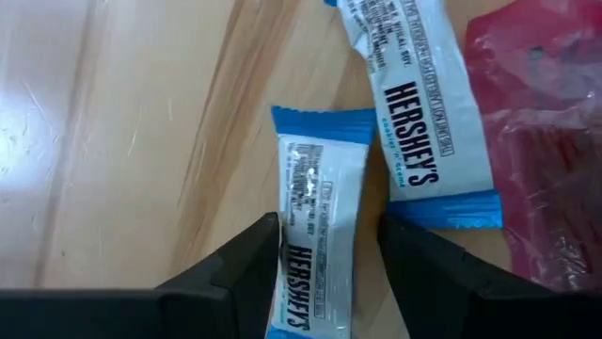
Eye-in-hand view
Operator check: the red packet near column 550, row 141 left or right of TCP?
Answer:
Right.
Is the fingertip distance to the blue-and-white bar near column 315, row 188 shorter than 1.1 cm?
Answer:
Nope.
